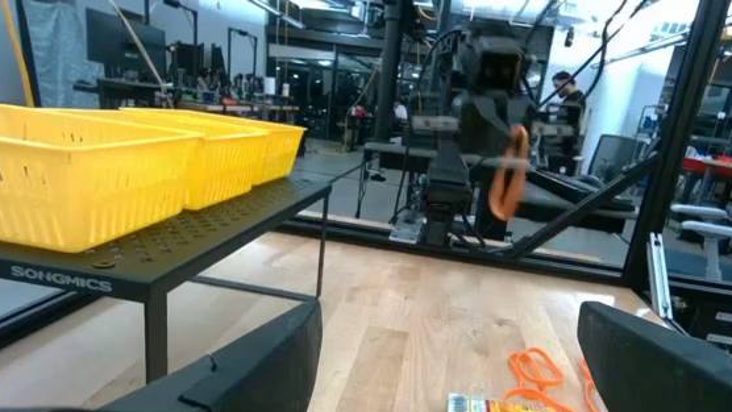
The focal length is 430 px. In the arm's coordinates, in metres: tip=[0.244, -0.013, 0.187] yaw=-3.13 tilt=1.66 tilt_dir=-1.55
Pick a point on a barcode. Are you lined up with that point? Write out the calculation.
Barcode: at (460, 400)
Spot straight below the gripper: below the picture
Offset right in the picture ≈ 0.053 m
Offset up in the picture ≈ 0.214 m
Picture right, in the arm's axes = (cos(yaw), sin(yaw)) = (cos(-3.13), sin(-3.13)) = (-1.000, -0.012)
Picture up, in the arm's axes = (-sin(yaw), cos(yaw)) = (0.012, -1.000)
Move = offset right × picture right + offset up × picture up = 0.053 × (-1.000, -0.012) + 0.214 × (0.012, -1.000) = (-0.050, -0.215) m
New position = tip + move = (0.244, -0.013) + (-0.050, -0.215) = (0.194, -0.228) m
Distance to move = √((-0.050)² + (-0.215)²) = 0.221 m
Lined up (within 0.02 m)? 0.221 ≥ 0.02, so no
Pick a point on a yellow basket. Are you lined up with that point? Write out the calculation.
Yellow basket: at (86, 173)
Spot straight below the gripper: below the picture
Offset right in the picture ≈ -0.167 m
Offset up in the picture ≈ 0.099 m
Picture right, in the arm's axes = (cos(yaw), sin(yaw)) = (cos(-3.13), sin(-3.13)) = (-1.000, -0.012)
Picture up, in the arm's axes = (-sin(yaw), cos(yaw)) = (0.012, -1.000)
Move = offset right × picture right + offset up × picture up = -0.167 × (-1.000, -0.012) + 0.099 × (0.012, -1.000) = (0.168, -0.097) m
New position = tip + move = (0.244, -0.013) + (0.168, -0.097) = (0.412, -0.110) m
Distance to move = √(0.168² + (-0.097)²) = 0.194 m
Lined up (within 0.02 m)? 0.194 ≥ 0.02, so no
